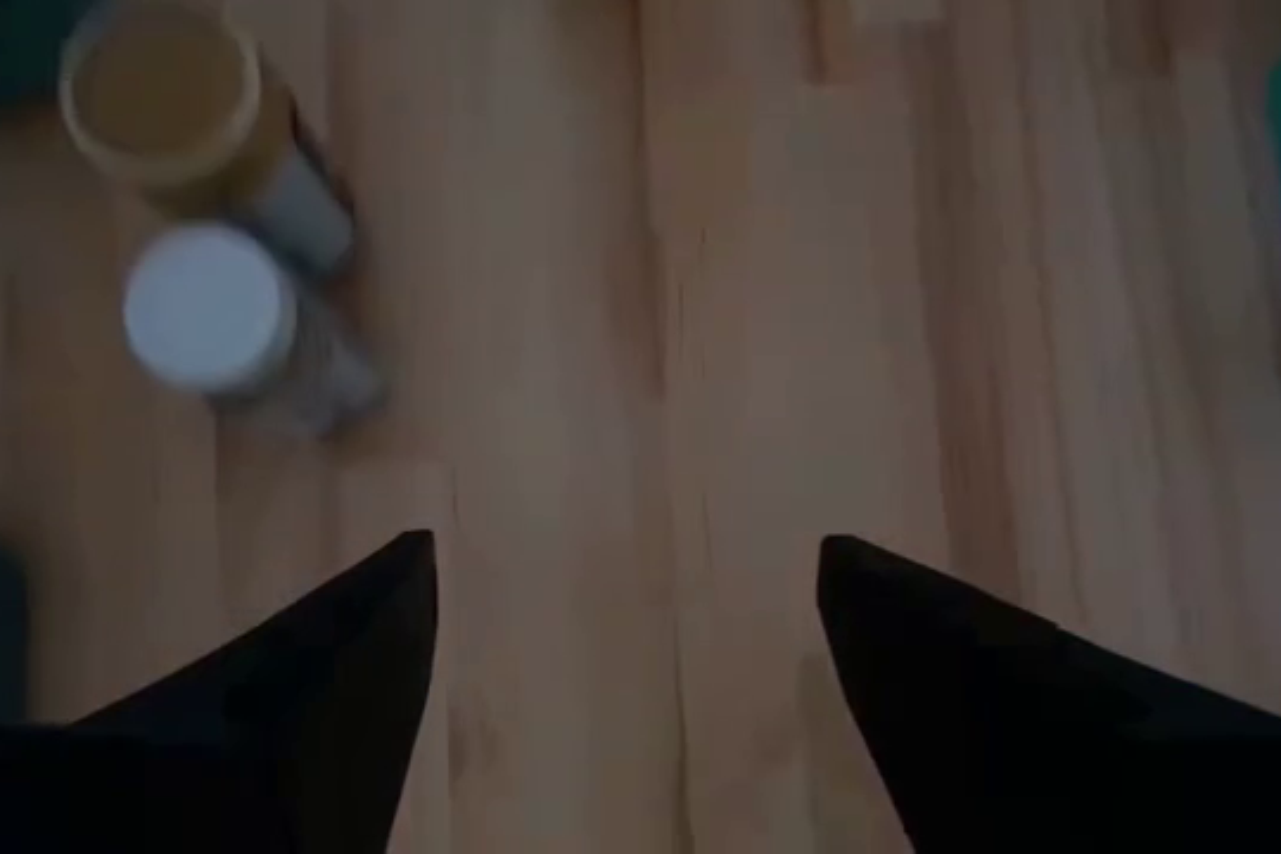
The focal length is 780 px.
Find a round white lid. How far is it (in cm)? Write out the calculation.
Position in the image: (212, 309)
Edges: (124, 309), (295, 309)
Apparent size = 295 − 124 = 171 px
Real size ≈ 4.7 cm
Depth = focal length × real size ÷ apparent size = 780 × 4.7 ÷ 171 = 21.4 cm
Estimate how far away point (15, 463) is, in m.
0.316
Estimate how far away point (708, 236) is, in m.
0.327
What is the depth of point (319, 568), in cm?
31.0
